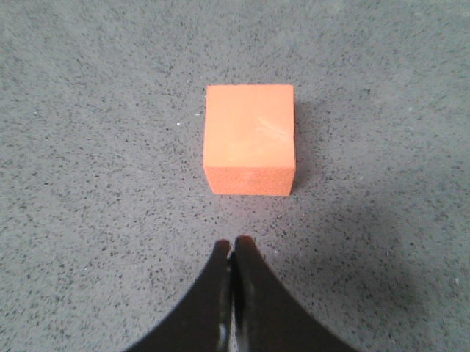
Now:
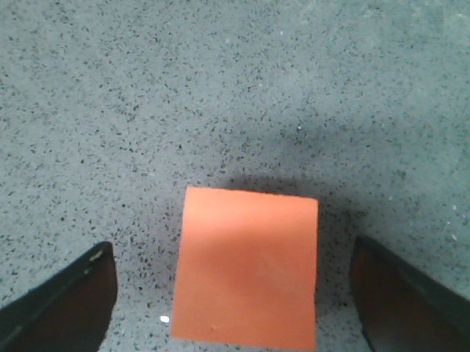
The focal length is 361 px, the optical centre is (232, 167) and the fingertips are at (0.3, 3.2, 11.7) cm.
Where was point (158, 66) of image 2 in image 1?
[184, 40]
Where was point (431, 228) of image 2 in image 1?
[393, 124]
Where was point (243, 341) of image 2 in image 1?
[249, 165]
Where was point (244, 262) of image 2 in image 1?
[247, 123]
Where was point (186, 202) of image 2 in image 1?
[207, 95]
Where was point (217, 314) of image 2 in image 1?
[231, 152]
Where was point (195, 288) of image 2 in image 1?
[217, 140]
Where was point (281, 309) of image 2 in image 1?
[272, 146]
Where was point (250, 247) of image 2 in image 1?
[251, 115]
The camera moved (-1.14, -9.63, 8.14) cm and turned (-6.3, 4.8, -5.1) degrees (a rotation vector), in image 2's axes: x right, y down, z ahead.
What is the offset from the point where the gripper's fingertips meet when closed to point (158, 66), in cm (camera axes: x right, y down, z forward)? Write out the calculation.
In image 1: (184, 40)
Lens distortion: small
Corrected for the turn = (184, 40) rotated by (6.3, -4.8, 5.1) degrees = (164, -14)
Parallax in y = -14 - 66 = -80 px
Pixels from centre = -14 - 167 = -181 px
Depth = (focal length * move down - pixels from centre * move ahead) / parallax = (361 * (-9.63) - (-181) * 8.14) / (-80) = (-3476.43 - (-1473.34)) / (-80) = -2003.09 / (-80) = 25.0 cm
Right of the camera = (x - centre x) * depth / focal length = (158 - 232) * 25.0 / 361 = -5.1 cm
Down from the camera = (y - centre y) * depth / focal length = (66 - 167) * 25.0 / 361 = -7.0 cm
From the fingertips = (right, down, depth) - fingertips = (-5.1, -7.0, 25.0) - (0.3, 3.2, 11.7) = (-5.4, -10.2, 13.3) cm
If I closed now, would that point be between the fingertips? no
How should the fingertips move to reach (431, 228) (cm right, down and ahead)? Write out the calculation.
In image 1: (393, 124)
Lens distortion: small
Corrected for the turn = (393, 124) rotated by (6.3, -4.8, 5.1) degrees = (365, 98)
Parallax in y = 98 - 228 = -130 px
Pixels from centre = 98 - 167 = -69 px
Depth = (focal length * move down - pixels from centre * move ahead) / parallax = (361 * (-9.63) - (-69) * 8.14) / (-130) = (-3476.43 - (-561.66)) / (-130) = -2914.77 / (-130) = 22.4 cm
Right of the camera = (x - centre x) * depth / focal length = (431 - 232) * 22.4 / 361 = 12.3 cm
Down from the camera = (y - centre y) * depth / focal length = (228 - 167) * 22.4 / 361 = 3.8 cm
From the fingertips = (right, down, depth) - fingertips = (12.3, 3.8, 22.4) - (0.3, 3.2, 11.7) = (12.0, 0.6, 10.7) cm
If I closed now, would that point be between the fingertips? no
